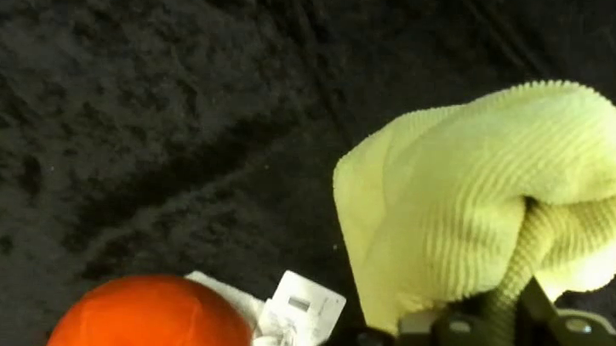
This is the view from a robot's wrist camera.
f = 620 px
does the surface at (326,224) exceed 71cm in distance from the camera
no
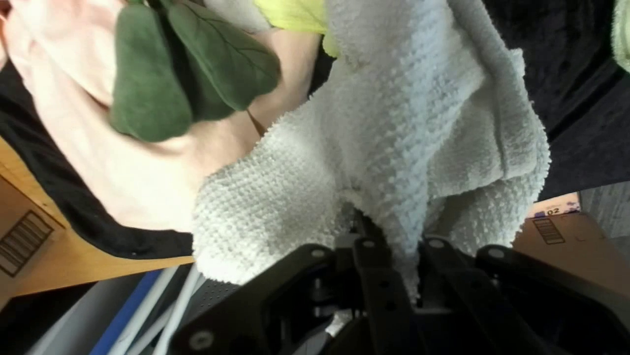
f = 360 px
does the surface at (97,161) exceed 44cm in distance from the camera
no
